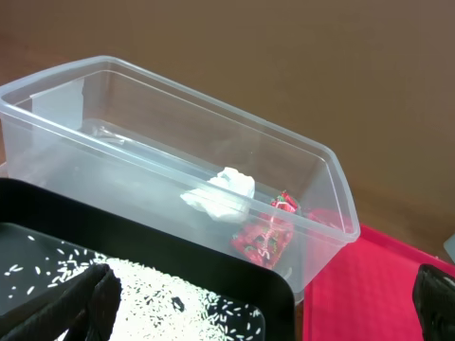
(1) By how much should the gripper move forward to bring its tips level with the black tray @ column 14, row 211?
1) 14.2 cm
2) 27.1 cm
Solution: 1
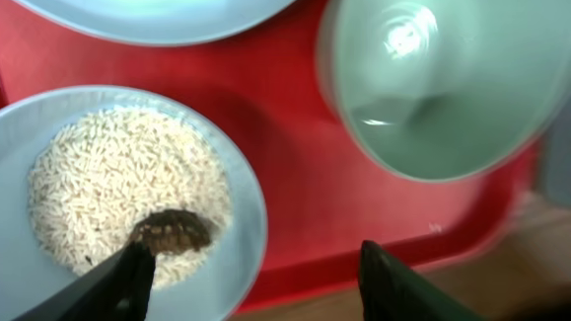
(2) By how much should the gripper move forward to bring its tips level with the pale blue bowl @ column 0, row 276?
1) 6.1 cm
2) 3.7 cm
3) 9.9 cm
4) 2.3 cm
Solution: 4
